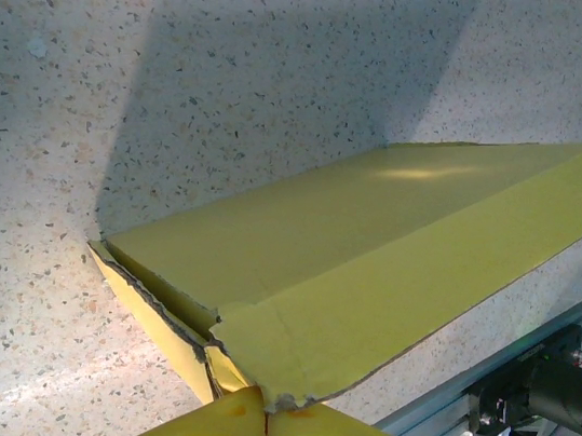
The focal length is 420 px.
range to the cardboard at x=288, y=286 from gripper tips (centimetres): 3.2
